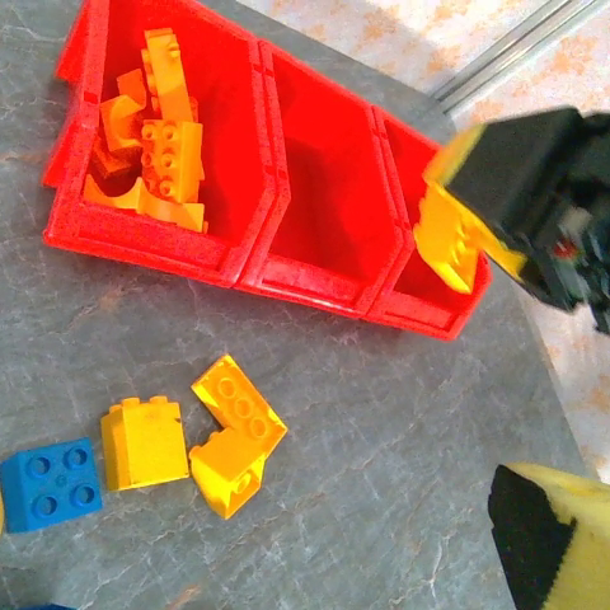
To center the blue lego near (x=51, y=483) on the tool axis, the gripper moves 0.08m to the left and 0.09m down.
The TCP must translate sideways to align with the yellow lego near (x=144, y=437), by 0.05m to the left.
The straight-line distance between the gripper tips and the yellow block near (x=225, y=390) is 0.22m.
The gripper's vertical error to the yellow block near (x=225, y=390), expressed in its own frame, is 0.11m down.
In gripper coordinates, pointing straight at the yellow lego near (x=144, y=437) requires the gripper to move down.
